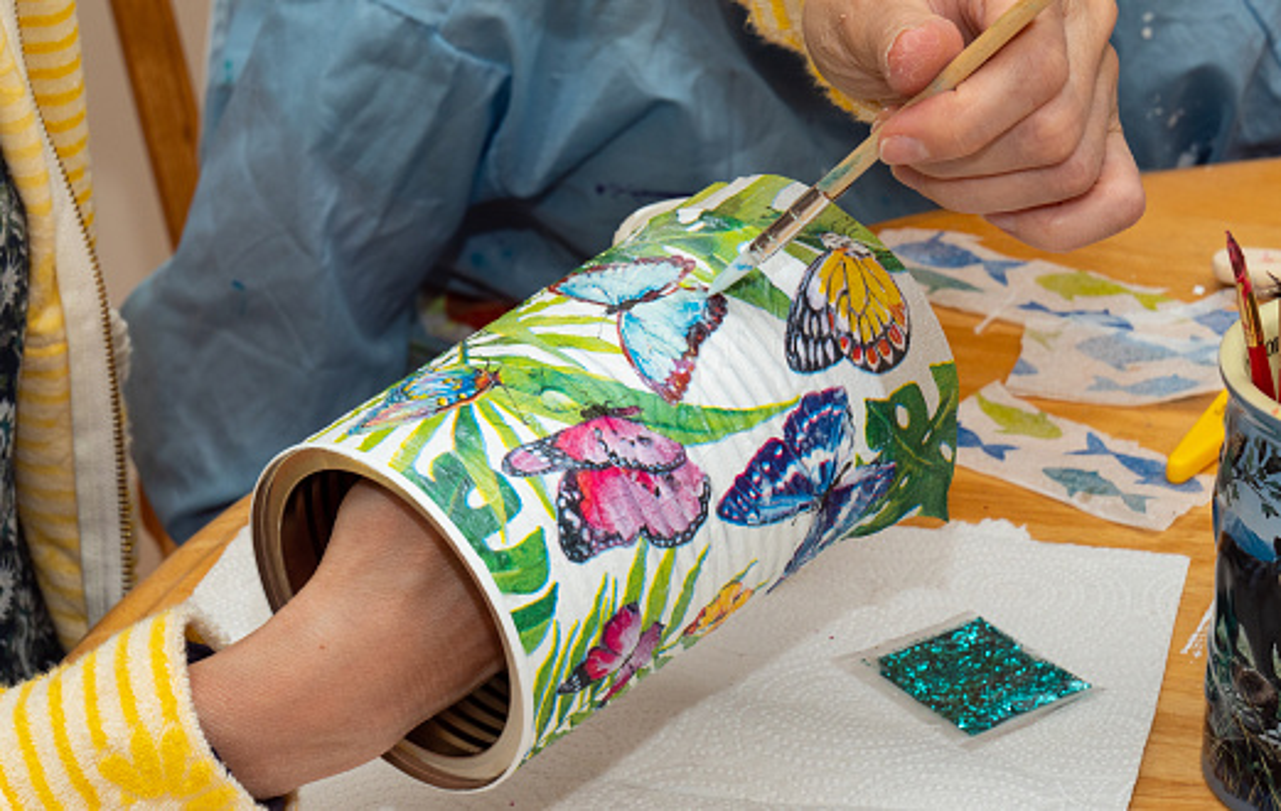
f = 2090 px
the green glitter square at (977, 677) depth (from camera) (centimeters) ... 68.8
